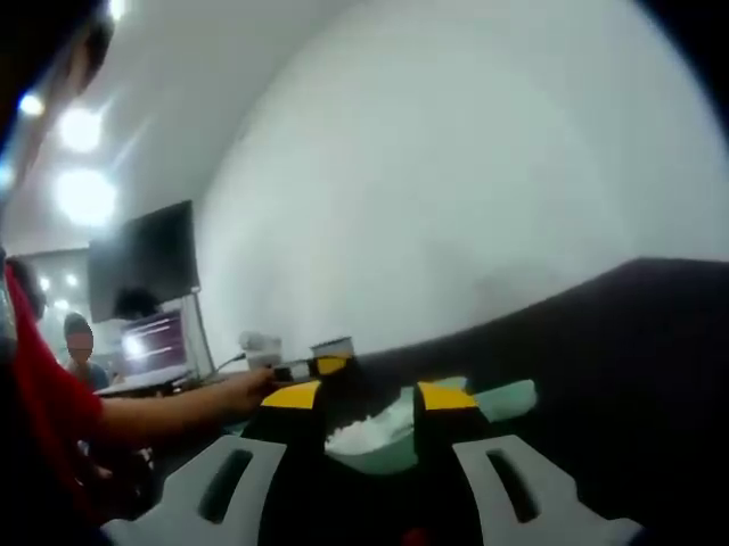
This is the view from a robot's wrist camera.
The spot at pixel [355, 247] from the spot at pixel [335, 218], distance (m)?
around 0.139m
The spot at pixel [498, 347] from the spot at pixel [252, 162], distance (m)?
around 1.451m
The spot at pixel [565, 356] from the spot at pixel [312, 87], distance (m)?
around 1.268m
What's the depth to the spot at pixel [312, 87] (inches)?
around 33.8in
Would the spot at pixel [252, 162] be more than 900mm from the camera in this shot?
yes
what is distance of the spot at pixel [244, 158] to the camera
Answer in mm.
around 1249mm
